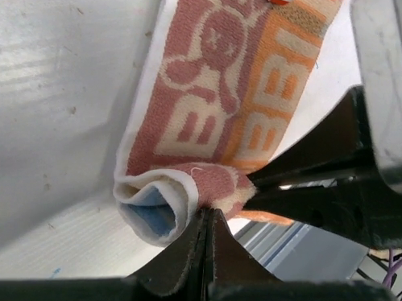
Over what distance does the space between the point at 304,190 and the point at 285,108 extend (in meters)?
0.096

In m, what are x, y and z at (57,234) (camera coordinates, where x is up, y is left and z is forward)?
(-0.041, 0.069, 0.156)

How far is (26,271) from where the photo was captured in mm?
152

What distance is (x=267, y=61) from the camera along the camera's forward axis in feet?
0.638

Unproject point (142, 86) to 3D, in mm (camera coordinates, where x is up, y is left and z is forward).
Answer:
(30, 27, 149)

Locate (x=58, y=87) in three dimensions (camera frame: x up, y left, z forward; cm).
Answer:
(2.6, 5.8, 13.3)

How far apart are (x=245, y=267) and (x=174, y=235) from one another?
69 mm

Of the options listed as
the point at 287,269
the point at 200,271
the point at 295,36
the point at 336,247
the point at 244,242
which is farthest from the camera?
the point at 336,247

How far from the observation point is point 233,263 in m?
0.082

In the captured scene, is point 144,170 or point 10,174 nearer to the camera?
point 10,174

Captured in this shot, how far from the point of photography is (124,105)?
15.8 cm

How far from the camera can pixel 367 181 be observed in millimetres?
94

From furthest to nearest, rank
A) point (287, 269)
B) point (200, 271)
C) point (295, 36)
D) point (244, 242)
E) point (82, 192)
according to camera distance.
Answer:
1. point (287, 269)
2. point (244, 242)
3. point (295, 36)
4. point (82, 192)
5. point (200, 271)

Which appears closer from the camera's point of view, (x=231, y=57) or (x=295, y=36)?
(x=231, y=57)

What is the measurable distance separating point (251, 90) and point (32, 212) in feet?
0.439

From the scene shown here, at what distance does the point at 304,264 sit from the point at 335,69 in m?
0.308

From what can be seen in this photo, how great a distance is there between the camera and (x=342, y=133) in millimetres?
107

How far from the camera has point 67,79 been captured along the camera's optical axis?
0.441 ft

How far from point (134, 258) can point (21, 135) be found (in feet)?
0.354

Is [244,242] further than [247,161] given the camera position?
Yes

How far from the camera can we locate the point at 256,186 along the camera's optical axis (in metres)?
0.172

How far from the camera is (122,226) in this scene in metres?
0.184

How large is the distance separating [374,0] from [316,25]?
166mm
